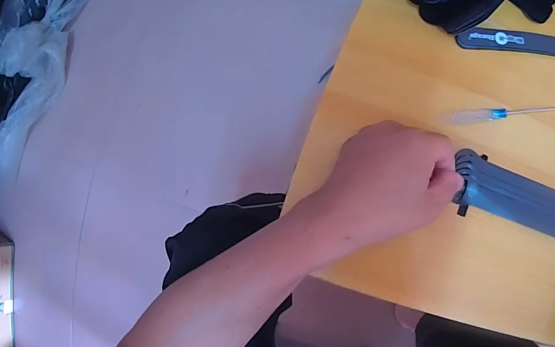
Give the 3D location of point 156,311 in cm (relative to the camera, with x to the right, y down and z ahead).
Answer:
(-11.0, 11.1, 29.6)

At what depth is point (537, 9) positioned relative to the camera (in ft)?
0.942

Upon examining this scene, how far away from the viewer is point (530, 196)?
0.287 meters

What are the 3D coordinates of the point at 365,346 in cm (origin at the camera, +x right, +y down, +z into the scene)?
(19.2, 40.3, 79.0)

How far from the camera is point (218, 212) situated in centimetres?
42.7

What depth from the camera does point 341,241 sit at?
252 millimetres

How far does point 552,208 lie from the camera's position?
280 millimetres

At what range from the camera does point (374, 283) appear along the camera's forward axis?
31.7cm

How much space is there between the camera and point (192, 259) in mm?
368

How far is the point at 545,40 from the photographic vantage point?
29.5 centimetres

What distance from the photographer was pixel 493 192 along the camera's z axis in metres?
0.295

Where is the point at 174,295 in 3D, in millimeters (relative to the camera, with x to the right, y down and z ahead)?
(-89, 94, 288)
